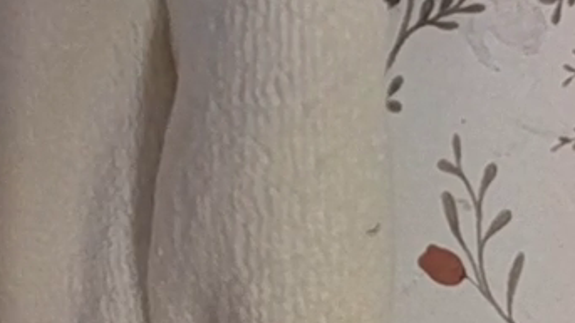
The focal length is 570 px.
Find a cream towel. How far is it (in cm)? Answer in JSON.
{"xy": [272, 256], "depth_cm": 7.6}
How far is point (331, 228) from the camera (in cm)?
7.7
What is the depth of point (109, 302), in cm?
9.2
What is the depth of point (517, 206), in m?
0.122
